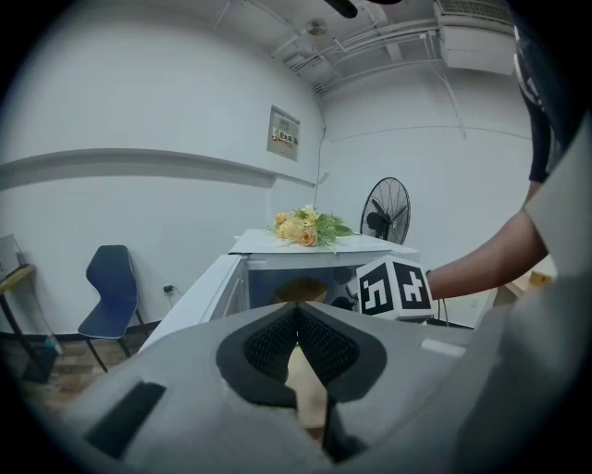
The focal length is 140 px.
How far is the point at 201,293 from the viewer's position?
0.349 ft

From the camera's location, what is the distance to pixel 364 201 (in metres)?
1.55

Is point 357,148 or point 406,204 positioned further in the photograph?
point 357,148

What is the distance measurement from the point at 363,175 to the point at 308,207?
5.054 feet

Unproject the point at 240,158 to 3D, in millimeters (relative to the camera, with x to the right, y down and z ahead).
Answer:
(-480, -643, 1067)

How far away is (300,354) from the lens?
28.0cm

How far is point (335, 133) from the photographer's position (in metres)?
1.68

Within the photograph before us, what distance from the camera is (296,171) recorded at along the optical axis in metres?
1.58

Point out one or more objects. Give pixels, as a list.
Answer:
- container (301, 292)

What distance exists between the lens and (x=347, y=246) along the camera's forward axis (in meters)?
0.30

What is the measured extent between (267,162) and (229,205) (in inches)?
21.84

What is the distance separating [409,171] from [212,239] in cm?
208.4

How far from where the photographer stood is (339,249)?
0.28 meters

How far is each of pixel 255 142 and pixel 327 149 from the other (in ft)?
3.59

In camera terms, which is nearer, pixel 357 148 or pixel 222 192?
pixel 222 192

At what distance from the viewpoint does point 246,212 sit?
135.1 cm

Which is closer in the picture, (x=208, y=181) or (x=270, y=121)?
(x=208, y=181)

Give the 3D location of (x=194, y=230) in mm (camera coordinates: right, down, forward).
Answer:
(-847, -30, 1020)
